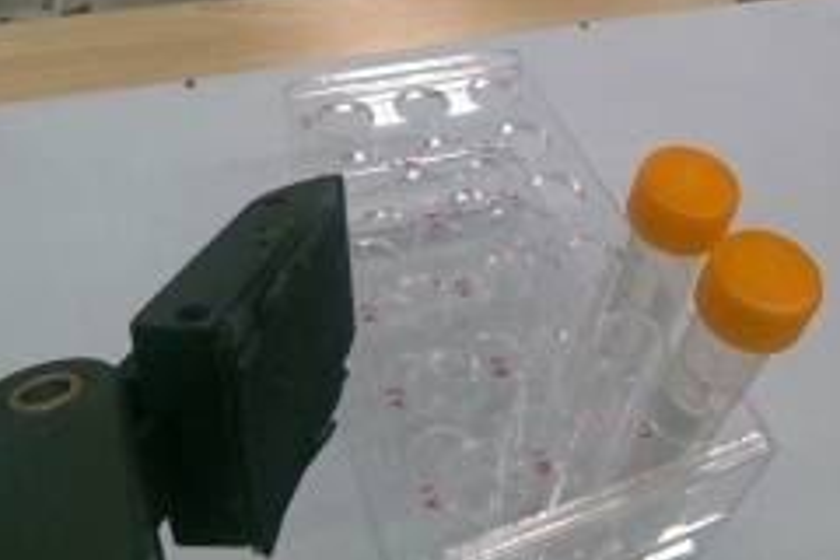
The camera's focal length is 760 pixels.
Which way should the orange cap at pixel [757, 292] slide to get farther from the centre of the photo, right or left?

Right.

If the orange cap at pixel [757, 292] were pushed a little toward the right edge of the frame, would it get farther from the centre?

Yes.

